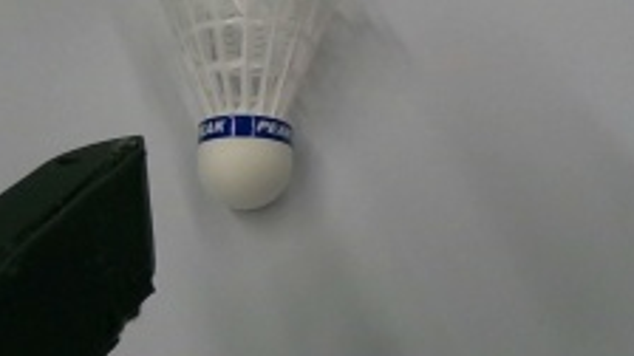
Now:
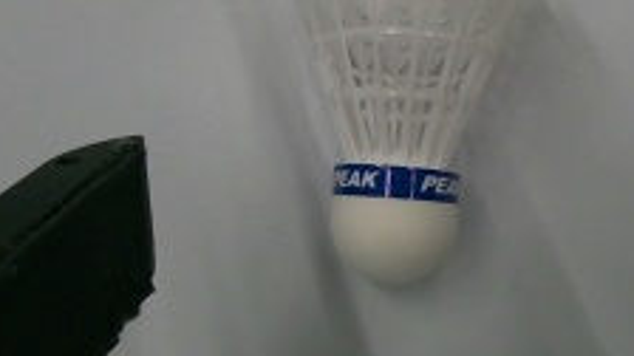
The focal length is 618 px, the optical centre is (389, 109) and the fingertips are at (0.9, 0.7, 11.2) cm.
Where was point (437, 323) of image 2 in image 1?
[287, 241]
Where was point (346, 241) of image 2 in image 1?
[207, 173]
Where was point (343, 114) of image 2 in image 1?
[201, 87]
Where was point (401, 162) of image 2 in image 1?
[243, 112]
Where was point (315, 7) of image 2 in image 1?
[176, 14]
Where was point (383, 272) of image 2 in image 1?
[237, 195]
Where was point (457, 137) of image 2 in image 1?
[287, 97]
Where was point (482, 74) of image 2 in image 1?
[300, 52]
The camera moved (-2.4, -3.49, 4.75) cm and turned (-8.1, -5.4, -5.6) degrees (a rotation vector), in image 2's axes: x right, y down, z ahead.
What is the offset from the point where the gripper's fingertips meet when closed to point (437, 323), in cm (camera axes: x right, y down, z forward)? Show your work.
Match in image 1: (287, 241)
Lens distortion: small
Without the rotation = (287, 241) rotated by (8.1, 5.4, 5.6) degrees = (340, 143)
Disparity in y = 143 - 323 = -180 px
Pixels from centre = 143 - 109 = 34 px
Depth = (focal length * move down - pixels from centre * move ahead) / disparity = (618 * (-3.49) - 34 * 4.75) / (-180) = (-2156.82 - 161.5) / (-180) = -2318.32 / (-180) = 12.9 cm
Right of the camera = (x - centre x) * depth / focal length = (437 - 389) * 12.9 / 618 = 1.0 cm
Down from the camera = (y - centre y) * depth / focal length = (323 - 109) * 12.9 / 618 = 4.5 cm
Offset = (right, down, depth) - fingertips = (1.0, 4.5, 12.9) - (0.9, 0.7, 11.2) = (0.1, 3.8, 1.7) cm
Is that point where the fingertips would close? no
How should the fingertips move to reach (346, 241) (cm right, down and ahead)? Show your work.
Match in image 1: (207, 173)
Lens distortion: small
Without the rotation = (207, 173) rotated by (8.1, 5.4, 5.6) degrees = (268, 70)
Disparity in y = 70 - 241 = -171 px
Pixels from centre = 70 - 109 = -39 px
Depth = (focal length * move down - pixels from centre * move ahead) / disparity = (618 * (-3.49) - (-39) * 4.75) / (-171) = (-2156.82 - (-185.25)) / (-171) = -1971.57 / (-171) = 11.5 cm
Right of the camera = (x - centre x) * depth / focal length = (346 - 389) * 11.5 / 618 = -0.8 cm
Down from the camera = (y - centre y) * depth / focal length = (241 - 109) * 11.5 / 618 = 2.5 cm
Offset = (right, down, depth) - fingertips = (-0.8, 2.5, 11.5) - (0.9, 0.7, 11.2) = (-1.7, 1.8, 0.3) cm
Is that point where the fingertips would close? no
